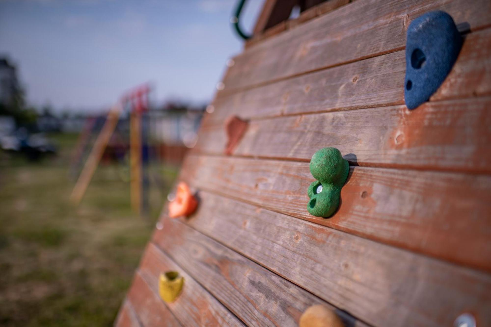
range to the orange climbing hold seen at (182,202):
0.99 meters.
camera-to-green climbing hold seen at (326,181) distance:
0.64 meters.
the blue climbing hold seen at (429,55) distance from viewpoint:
0.57 meters.
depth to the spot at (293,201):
0.73 meters.
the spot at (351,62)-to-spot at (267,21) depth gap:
0.40 meters.
